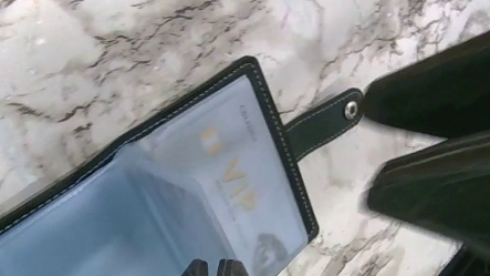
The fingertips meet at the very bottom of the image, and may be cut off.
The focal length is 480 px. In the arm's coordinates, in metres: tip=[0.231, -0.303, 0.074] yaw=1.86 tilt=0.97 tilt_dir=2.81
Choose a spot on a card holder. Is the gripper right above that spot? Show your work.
Card holder: pixel (188, 193)
Where the gripper would land: (132, 243)
Gap right in the picture ~ 0.025 m
Gap up in the picture ~ 0.018 m
Picture right, in the arm's axes = (cos(yaw), sin(yaw)) = (cos(1.86), sin(1.86)) = (-0.285, 0.958)
Picture up, in the arm's axes = (-sin(yaw), cos(yaw)) = (-0.958, -0.285)
Move = gap right * picture right + gap up * picture up = 0.025 * (-0.285, 0.958) + 0.018 * (-0.958, -0.285) = (-0.024, 0.019) m
New position = tip + move = (0.231, -0.303) + (-0.024, 0.019) = (0.207, -0.284) m
Distance to move = sqrt((-0.024)**2 + 0.019**2) = 0.031 m
Lined up (within 0.02 m)? 0.031 >= 0.02, so no
